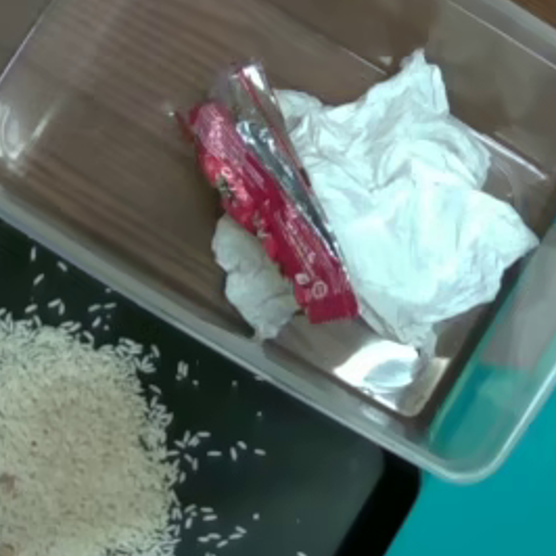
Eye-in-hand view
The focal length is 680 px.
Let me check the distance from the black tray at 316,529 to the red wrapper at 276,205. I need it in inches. 6.8 in
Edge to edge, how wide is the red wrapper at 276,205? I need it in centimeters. 4.1 cm
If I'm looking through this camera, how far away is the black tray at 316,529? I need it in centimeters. 36.1 cm
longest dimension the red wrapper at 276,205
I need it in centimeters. 12.4 cm
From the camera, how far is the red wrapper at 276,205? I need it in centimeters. 32.3 cm
